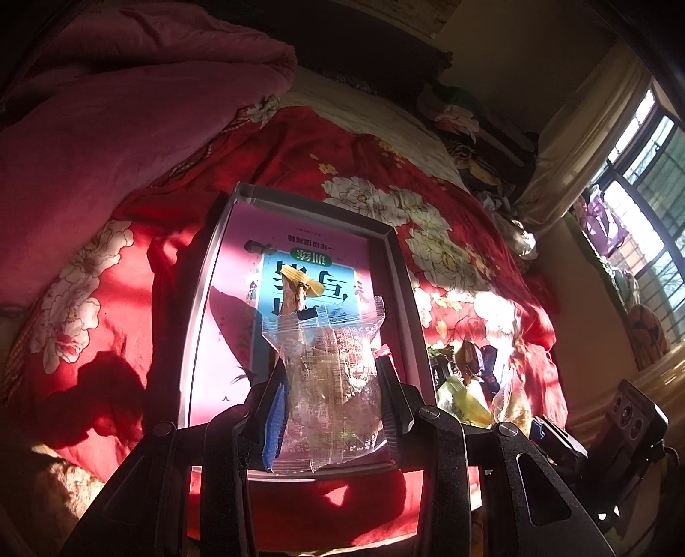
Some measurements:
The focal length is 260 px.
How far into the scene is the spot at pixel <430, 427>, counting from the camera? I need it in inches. It's 2.8 inches away.
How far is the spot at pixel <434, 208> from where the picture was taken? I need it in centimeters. That's 54.5 centimeters.
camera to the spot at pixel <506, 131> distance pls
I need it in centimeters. Maybe 135.2 centimeters.
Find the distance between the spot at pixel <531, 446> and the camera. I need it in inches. It's 2.1 inches away.
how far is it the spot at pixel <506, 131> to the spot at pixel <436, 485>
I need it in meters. 2.149 meters or so.
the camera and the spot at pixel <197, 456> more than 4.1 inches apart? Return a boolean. false
